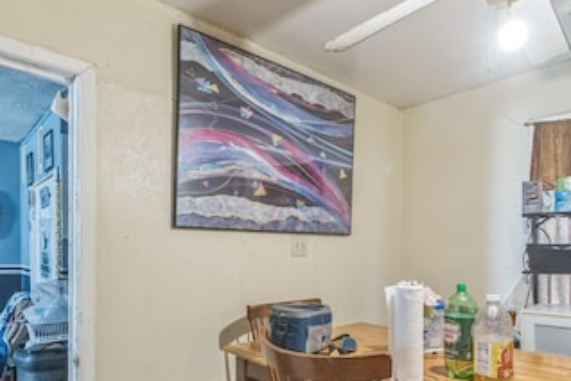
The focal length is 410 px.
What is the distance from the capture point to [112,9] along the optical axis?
78.0 inches

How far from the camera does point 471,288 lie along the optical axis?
2.66 m

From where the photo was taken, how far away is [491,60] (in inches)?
98.6

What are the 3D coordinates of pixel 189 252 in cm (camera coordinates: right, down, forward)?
(-47, 33, 206)

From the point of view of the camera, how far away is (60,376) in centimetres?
238

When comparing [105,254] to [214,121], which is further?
[214,121]

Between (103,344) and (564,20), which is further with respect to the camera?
(564,20)

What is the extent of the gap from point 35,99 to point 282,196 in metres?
2.08

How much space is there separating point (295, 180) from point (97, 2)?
1241 millimetres

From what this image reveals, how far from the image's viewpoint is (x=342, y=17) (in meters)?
2.17

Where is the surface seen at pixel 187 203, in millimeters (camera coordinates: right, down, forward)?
(-463, 92, 2055)

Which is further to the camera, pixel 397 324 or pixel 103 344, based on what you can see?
pixel 103 344

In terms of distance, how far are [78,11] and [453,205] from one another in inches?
94.9

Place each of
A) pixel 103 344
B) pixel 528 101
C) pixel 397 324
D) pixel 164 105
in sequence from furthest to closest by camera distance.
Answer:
1. pixel 528 101
2. pixel 164 105
3. pixel 103 344
4. pixel 397 324

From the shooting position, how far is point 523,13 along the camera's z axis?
1518 millimetres

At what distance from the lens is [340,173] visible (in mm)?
2779

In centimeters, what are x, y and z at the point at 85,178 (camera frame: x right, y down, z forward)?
(-80, -2, 178)

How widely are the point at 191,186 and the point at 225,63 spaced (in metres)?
0.67

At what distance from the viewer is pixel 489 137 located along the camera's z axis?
2.76 m

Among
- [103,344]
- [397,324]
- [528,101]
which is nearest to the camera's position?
[397,324]

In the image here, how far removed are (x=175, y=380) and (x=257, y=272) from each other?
709 mm

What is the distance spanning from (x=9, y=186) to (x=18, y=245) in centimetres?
59

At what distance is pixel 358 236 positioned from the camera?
2892 millimetres
